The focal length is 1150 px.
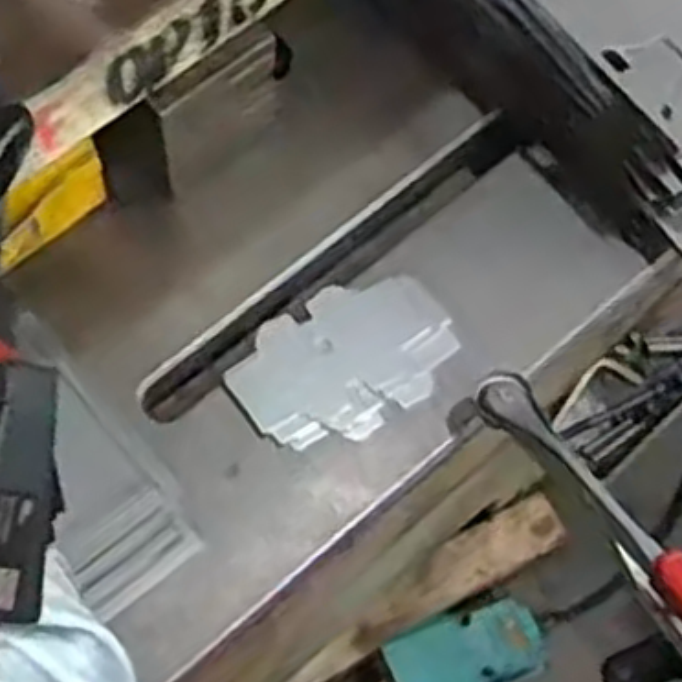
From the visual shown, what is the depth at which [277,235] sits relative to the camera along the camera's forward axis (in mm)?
638

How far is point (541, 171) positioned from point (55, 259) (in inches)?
10.93

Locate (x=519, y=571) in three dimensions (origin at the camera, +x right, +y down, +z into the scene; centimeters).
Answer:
(22.0, 28.4, 140.1)

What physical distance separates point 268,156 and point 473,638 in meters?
0.846

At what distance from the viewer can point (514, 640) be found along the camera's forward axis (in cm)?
135.0

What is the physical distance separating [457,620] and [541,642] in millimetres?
111

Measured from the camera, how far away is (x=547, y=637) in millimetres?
1376

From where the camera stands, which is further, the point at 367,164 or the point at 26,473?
the point at 367,164

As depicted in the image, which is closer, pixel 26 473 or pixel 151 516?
pixel 26 473

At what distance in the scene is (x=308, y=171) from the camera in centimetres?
66.1

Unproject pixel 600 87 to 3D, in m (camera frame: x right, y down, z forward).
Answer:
(0.136, -0.133, 0.612)

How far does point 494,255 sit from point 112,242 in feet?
0.708

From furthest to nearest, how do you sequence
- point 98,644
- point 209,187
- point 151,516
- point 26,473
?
point 209,187 > point 151,516 > point 98,644 > point 26,473

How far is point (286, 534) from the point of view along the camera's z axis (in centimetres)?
57.9

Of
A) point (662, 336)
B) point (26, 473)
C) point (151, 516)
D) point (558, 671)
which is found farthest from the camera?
point (558, 671)

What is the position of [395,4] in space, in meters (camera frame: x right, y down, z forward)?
(0.032, -0.201, 0.701)

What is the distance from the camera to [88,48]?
53.4cm

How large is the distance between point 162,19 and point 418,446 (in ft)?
0.796

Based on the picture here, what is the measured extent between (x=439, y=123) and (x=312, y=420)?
0.642 ft

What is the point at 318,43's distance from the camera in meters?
0.704

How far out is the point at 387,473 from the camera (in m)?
0.584

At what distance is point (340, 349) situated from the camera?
60.7 centimetres

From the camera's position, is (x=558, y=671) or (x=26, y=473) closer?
(x=26, y=473)
